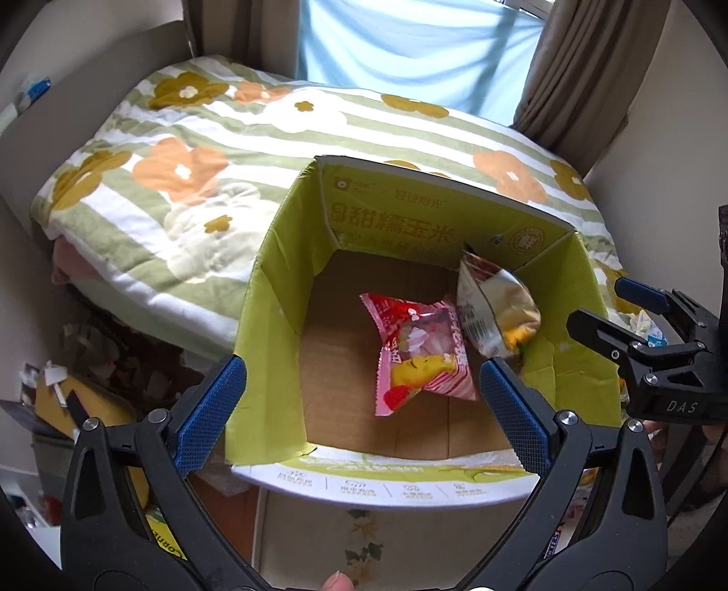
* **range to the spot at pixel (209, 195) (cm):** 57.9
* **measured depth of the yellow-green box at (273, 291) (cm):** 19.7
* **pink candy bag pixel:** (421, 354)
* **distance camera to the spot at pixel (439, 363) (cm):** 22.0
